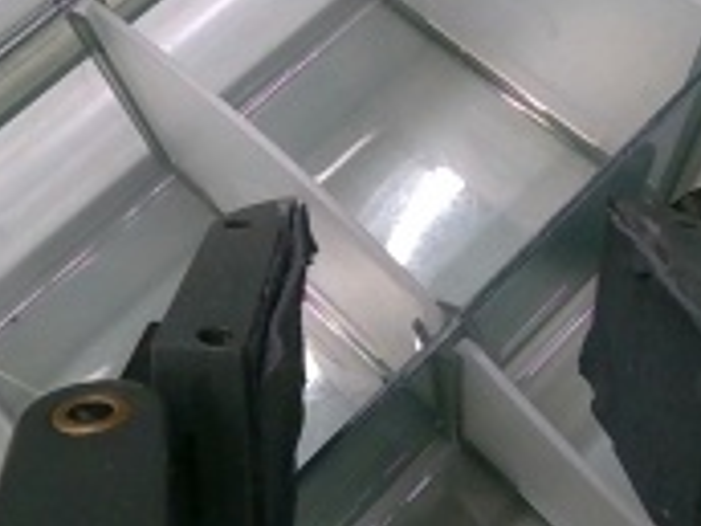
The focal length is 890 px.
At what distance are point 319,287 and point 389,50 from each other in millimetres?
47

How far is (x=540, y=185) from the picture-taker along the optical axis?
0.140 m

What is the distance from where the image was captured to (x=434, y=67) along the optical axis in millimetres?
152

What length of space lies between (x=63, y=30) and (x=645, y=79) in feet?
0.249

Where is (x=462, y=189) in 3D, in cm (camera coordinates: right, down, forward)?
(1.8, -1.2, 14.2)

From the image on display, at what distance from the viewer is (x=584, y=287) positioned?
131 millimetres

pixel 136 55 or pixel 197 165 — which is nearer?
pixel 136 55

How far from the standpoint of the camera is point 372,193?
5.64 inches

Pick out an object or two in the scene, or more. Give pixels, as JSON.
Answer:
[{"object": "divider", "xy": [242, 169]}]

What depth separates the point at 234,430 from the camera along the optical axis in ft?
0.233

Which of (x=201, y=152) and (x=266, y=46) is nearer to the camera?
(x=201, y=152)

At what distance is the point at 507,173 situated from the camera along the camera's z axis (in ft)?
0.465

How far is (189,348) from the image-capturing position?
0.071 m

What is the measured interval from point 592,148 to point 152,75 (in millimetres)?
70

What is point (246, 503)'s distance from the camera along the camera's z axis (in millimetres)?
72

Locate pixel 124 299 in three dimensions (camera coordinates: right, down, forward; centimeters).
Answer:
(-3.5, 0.6, 14.1)

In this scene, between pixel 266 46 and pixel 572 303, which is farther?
pixel 266 46

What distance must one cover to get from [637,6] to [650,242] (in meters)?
0.041
